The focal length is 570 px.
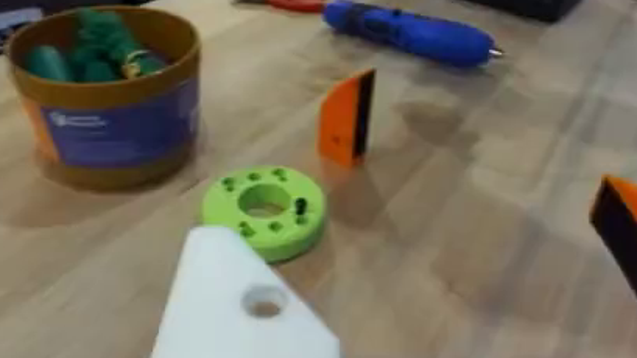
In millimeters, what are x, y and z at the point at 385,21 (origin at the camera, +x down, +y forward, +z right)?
(-183, 651, 78)

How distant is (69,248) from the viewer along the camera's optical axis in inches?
15.52

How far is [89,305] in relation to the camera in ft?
1.17

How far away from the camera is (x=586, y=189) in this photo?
46.9 centimetres

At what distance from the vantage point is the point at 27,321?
34.5 cm

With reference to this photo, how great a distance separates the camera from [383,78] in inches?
23.98

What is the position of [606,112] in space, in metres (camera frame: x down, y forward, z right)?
(-0.068, 0.571, 0.295)

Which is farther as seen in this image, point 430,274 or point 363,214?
point 363,214

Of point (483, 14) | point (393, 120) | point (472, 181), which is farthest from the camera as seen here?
point (483, 14)

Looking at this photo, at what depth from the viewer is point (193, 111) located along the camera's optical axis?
1.470ft

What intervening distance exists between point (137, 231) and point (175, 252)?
3.7 centimetres

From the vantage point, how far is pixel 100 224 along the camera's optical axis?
41.4cm

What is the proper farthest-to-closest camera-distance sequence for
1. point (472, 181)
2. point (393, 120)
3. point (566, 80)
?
point (566, 80)
point (393, 120)
point (472, 181)

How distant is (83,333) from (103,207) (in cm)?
11.4

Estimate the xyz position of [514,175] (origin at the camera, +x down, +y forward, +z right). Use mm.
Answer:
(-3, 481, 168)

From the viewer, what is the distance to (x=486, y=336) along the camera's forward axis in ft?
1.14

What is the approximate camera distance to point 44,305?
0.35m

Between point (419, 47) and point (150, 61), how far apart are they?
1.042 ft

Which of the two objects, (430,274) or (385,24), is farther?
(385,24)

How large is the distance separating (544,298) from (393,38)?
37.5 cm

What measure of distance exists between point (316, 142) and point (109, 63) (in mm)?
183

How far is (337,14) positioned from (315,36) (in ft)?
0.12

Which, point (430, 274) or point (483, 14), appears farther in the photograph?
point (483, 14)
